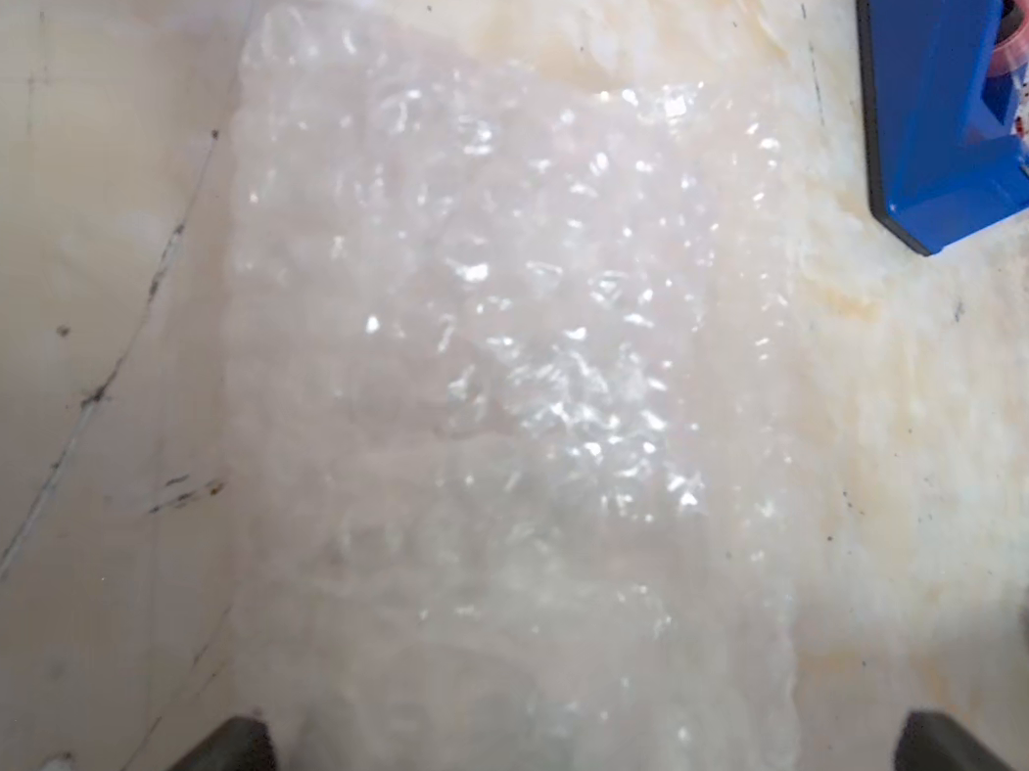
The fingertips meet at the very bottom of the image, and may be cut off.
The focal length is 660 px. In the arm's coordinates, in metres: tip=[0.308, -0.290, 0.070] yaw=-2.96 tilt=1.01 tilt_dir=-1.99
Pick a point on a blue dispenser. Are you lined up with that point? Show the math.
Blue dispenser: at (955, 173)
Going straight down, the gripper lands at: (397, 706)
Error right in the image ≈ 0.241 m
Error up in the image ≈ 0.200 m
Image right, in the arm's axes = (cos(yaw), sin(yaw)) = (cos(-2.96), sin(-2.96)) = (-0.984, -0.181)
Image up, in the arm's axes = (-sin(yaw), cos(yaw)) = (0.181, -0.984)
Move = error right × image right + error up × image up = 0.241 × (-0.984, -0.181) + 0.200 × (0.181, -0.984) = (-0.201, -0.240) m
New position = tip + move = (0.308, -0.290) + (-0.201, -0.240) = (0.107, -0.530) m
Distance to move = √((-0.201)² + (-0.240)²) = 0.313 m
Lined up (within 0.02 m)? 0.313 ≥ 0.02, so no
